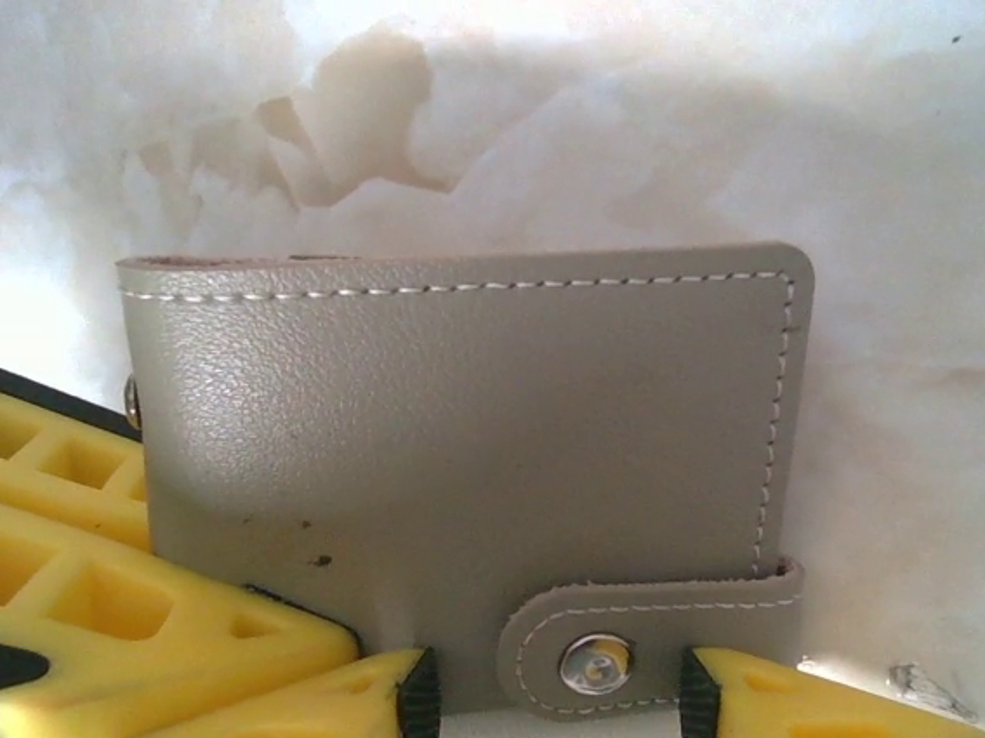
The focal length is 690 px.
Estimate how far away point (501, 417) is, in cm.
7.7
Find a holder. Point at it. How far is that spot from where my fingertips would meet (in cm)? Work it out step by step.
Where the fingertips would meet: pixel (560, 682), depth ≈ 9.3 cm
Holder: pixel (471, 433), depth ≈ 7.8 cm
Forward = object depth - fingertip depth = 7.8 - 9.3 = -1.5 cm
Right of the fingertips ≈ -1.0 cm
Down from the fingertips ≈ -3.4 cm
Total distance = √(forward² + right² + down²) = √((-1.5)² + (-1.0)² + (-3.4)²) = 3.8 cm
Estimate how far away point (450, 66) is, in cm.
10.9
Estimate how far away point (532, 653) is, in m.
0.09
